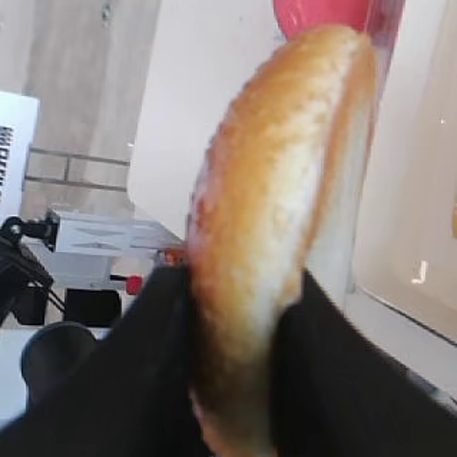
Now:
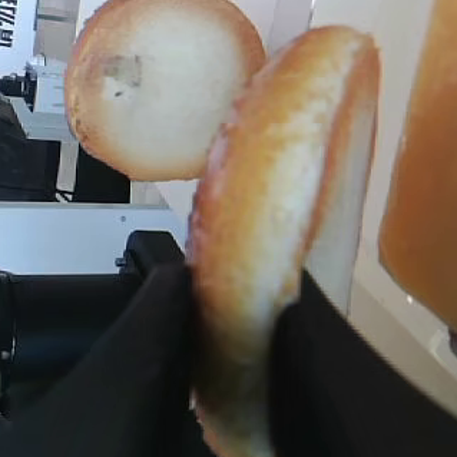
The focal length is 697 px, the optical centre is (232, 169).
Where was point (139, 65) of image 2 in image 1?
hidden
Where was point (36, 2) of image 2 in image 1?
[25, 164]
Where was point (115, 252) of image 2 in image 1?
hidden
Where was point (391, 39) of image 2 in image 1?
[431, 137]
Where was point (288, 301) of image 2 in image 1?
on the gripper
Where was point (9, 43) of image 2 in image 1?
out of view
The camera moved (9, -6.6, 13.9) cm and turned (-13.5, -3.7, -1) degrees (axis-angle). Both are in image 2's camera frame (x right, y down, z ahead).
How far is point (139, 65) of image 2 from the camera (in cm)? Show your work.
Match in image 1: hidden, so can't triangulate
Depth ≈ 30.5 cm
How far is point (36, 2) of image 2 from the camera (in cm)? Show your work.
Match in image 1: (25, 164)
Lens distortion: small
Corrected for the turn = (25, 164) rotated by (13.5, 3.7, 1) degrees = (69, -5)
Shift in x = 69 - 36 = 33 px
Pixels from centre = 69 - 232 = -163 px
Depth = (focal length × move right - pixels from centre × move ahead) / shift = (697 × 9 - (-163) × 13.9) / 33 = (6273 - (-2265.7)) / 33 = 8538.7 / 33 = 258.7 cm
